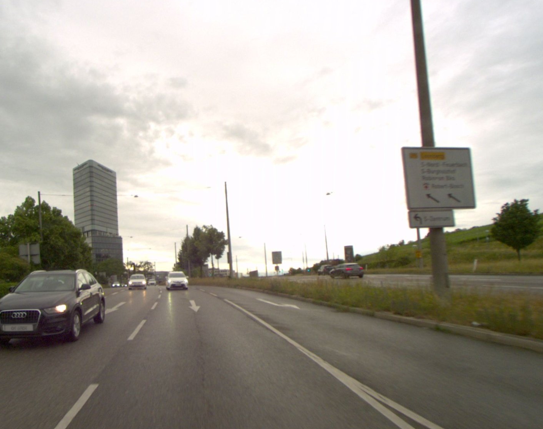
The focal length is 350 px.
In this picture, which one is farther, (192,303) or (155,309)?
(192,303)

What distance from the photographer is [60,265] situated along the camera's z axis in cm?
4598

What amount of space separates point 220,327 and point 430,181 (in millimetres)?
7195

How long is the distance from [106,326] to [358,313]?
7851 mm

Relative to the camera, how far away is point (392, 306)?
10271 mm

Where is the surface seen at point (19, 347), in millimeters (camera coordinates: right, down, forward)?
(-5558, 2893, 6418)

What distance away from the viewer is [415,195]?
1118 cm

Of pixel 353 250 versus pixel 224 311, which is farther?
pixel 353 250

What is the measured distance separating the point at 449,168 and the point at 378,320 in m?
4.82

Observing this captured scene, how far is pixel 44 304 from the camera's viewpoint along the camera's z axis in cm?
619

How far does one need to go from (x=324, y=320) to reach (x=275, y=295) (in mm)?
9693

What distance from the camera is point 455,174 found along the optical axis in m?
11.9

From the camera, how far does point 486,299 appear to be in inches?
439

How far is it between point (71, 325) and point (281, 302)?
38.0 ft

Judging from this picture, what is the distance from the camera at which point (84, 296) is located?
751 centimetres

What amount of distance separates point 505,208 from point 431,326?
135 feet

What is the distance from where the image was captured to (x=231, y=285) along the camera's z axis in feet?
108

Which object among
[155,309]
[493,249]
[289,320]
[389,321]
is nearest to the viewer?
[389,321]

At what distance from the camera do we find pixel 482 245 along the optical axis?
83.2m

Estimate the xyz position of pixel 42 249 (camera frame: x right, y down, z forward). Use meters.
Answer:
(-22.72, 3.21, 30.57)

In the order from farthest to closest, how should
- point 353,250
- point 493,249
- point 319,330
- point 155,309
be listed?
1. point 493,249
2. point 353,250
3. point 155,309
4. point 319,330

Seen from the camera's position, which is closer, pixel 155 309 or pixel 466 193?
pixel 466 193

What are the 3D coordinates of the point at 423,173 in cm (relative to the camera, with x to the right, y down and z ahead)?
(400, -104, 1146)
